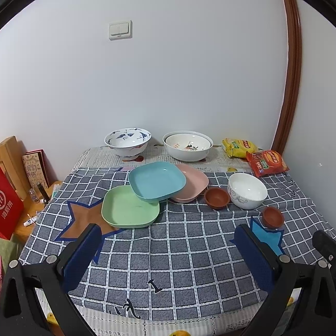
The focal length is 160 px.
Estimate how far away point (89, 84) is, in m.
0.52
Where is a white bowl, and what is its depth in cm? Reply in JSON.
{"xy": [248, 190], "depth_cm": 44.7}
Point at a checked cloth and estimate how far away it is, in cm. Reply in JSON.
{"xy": [184, 253], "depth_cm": 31.4}
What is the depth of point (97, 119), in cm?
62.0
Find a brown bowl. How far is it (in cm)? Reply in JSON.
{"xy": [217, 198], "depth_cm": 44.2}
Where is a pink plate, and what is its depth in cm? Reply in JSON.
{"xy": [194, 183], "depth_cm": 49.2}
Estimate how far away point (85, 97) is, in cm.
55.3
